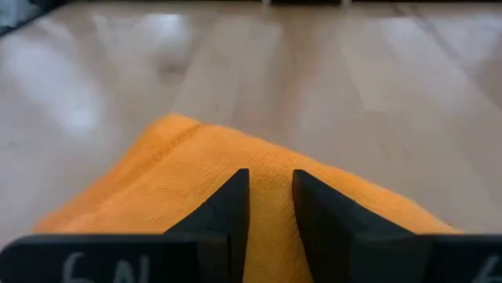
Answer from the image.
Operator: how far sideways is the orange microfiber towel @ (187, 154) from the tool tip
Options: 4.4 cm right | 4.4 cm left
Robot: 4.4 cm left
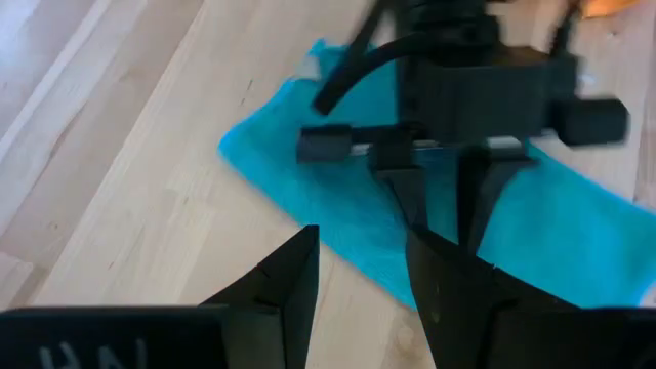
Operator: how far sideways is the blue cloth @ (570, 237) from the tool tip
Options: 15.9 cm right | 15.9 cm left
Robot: 15.9 cm right
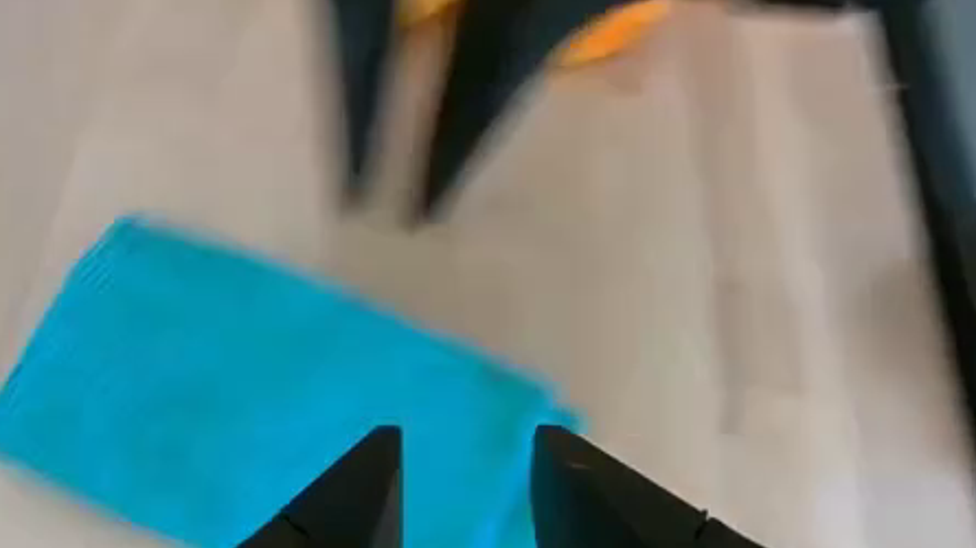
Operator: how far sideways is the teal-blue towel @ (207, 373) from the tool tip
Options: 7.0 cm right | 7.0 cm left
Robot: 7.0 cm left
